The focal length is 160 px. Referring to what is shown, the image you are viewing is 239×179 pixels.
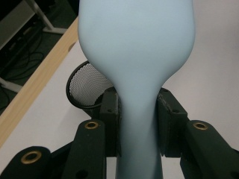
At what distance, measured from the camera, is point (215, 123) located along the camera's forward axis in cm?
25.6

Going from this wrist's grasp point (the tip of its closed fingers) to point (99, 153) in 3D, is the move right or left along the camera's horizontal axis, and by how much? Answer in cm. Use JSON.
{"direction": "left", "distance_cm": 1.8}

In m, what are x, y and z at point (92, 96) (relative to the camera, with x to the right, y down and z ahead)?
(-0.050, 0.013, 0.301)

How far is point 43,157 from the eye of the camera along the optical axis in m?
0.056

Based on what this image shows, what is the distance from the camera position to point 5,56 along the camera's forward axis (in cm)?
179.1

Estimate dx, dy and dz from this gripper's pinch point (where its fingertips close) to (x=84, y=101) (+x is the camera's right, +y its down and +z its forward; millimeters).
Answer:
(-72, 12, 165)

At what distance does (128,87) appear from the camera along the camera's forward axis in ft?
0.284

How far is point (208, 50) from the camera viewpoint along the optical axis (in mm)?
331

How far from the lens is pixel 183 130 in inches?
2.70

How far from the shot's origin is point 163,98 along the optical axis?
8.5 centimetres

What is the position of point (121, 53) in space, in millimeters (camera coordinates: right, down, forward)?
(1, -18, 80)

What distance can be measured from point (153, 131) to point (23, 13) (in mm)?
1884

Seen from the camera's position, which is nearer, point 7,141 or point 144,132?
point 144,132

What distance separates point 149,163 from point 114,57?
5.8 centimetres

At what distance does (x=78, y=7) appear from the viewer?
1.494 m

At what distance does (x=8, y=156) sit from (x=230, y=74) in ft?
1.500

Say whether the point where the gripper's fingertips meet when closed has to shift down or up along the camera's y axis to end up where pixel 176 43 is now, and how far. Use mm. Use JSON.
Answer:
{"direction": "up", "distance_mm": 30}

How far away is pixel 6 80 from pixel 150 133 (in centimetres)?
186.4

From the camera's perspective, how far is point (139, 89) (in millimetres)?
86

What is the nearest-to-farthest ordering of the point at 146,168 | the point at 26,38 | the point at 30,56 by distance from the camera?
1. the point at 146,168
2. the point at 30,56
3. the point at 26,38

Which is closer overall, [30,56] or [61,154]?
[61,154]

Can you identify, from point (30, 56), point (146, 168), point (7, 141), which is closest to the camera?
point (146, 168)

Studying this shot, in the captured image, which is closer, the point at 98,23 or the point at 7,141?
the point at 98,23

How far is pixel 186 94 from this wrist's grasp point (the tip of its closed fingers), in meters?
0.212

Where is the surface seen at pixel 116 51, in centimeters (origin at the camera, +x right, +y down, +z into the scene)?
(-0.1, -1.9, 8.0)

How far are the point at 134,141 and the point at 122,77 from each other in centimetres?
3.4

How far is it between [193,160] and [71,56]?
42.3 cm
